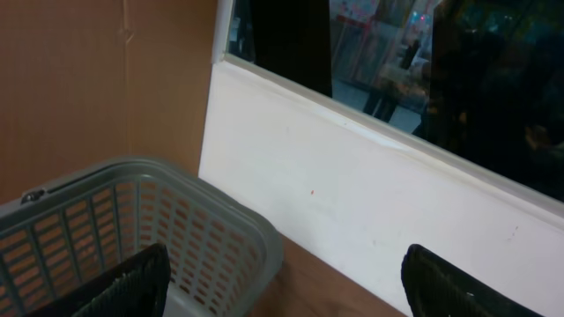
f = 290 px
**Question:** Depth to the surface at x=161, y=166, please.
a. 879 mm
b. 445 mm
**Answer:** b

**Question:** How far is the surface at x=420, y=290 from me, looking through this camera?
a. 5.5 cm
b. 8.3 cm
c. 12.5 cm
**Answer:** b

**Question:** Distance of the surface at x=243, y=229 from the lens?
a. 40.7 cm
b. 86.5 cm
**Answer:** a

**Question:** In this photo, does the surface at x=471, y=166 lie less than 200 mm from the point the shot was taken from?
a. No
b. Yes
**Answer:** a

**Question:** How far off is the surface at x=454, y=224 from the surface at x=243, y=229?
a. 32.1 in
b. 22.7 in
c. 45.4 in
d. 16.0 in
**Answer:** d

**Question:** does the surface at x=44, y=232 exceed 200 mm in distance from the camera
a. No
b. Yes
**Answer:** b

